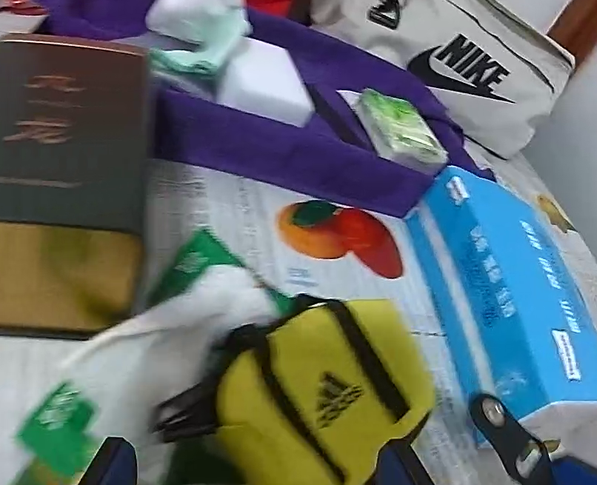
further back: the spot at pixel <196, 226> or the yellow pouch located at <324, 415>:
spot at pixel <196, 226>
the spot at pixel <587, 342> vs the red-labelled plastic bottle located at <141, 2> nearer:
No red-labelled plastic bottle visible.
camera-to-spot at pixel <273, 419> distance (meters):
0.136
nearer the camera, the spot at pixel <464, 104> or the small green packet located at <402, 126>:
small green packet located at <402, 126>
